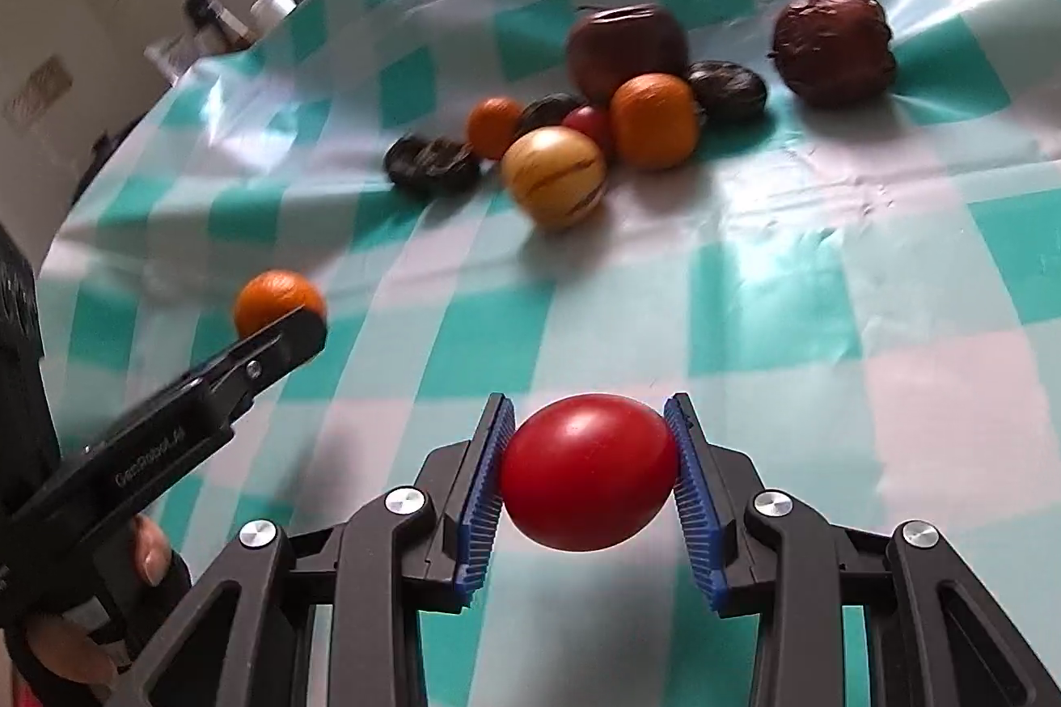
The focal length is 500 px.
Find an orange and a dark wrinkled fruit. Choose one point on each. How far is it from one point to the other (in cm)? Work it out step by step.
Orange: pixel (654, 108), depth ≈ 20.6 cm
Dark wrinkled fruit: pixel (834, 57), depth ≈ 18.9 cm
Gap in the image plane ≈ 8.7 cm
Depth gap = 20.6 - 18.9 = 1.7 cm
Total distance = sqrt(gap in the image plane^2 + depth gap^2) = sqrt(8.7^2 + 1.7^2) = 8.9 cm
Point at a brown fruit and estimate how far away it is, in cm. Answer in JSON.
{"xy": [614, 46], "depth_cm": 22.6}
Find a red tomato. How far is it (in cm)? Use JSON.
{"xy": [591, 466], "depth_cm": 9.0}
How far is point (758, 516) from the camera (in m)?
0.072
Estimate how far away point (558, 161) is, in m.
0.202
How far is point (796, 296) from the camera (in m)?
0.157
